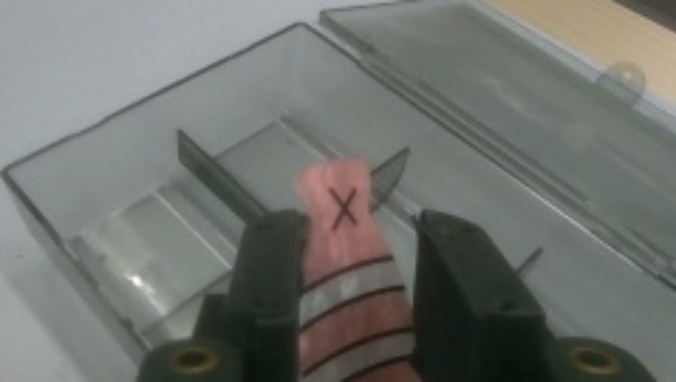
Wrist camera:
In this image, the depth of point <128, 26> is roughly 300 mm.
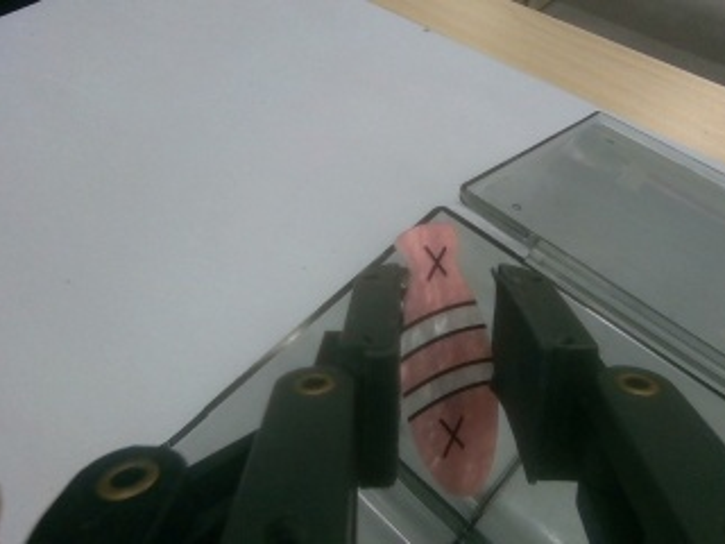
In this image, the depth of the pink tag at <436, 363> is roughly 96 mm.
